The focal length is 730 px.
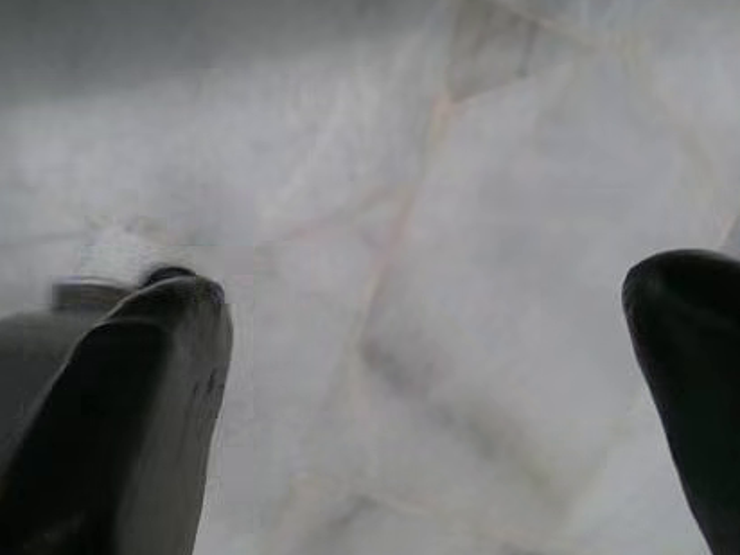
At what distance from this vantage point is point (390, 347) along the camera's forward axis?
0.65 meters

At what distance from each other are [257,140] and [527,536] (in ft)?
1.45

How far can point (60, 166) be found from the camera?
577 mm

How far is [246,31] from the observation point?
0.59 metres

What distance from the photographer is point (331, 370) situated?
25.25 inches

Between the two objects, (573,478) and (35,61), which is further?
(573,478)

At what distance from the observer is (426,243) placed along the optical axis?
0.64 meters

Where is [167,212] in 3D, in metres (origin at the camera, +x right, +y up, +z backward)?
(-0.170, 0.055, -0.598)

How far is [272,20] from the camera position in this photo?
59.3 centimetres

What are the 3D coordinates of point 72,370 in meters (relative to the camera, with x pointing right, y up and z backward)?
(-0.028, -0.009, -0.066)

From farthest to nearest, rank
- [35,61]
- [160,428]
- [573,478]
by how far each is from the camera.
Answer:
[573,478]
[35,61]
[160,428]

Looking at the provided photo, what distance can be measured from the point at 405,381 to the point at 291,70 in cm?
28.6

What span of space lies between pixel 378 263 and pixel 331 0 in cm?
22.3

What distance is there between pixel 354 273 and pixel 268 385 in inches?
4.83

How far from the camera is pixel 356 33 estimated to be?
1.985 ft

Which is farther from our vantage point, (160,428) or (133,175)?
(133,175)

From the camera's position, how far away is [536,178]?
2.127 feet

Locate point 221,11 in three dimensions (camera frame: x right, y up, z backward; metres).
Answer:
(-0.122, 0.218, -0.585)

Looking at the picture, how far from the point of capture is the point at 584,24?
0.64 metres

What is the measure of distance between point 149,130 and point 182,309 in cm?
54.4

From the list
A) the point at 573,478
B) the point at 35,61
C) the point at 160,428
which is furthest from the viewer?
the point at 573,478

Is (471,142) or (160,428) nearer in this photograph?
(160,428)

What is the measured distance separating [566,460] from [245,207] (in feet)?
1.24
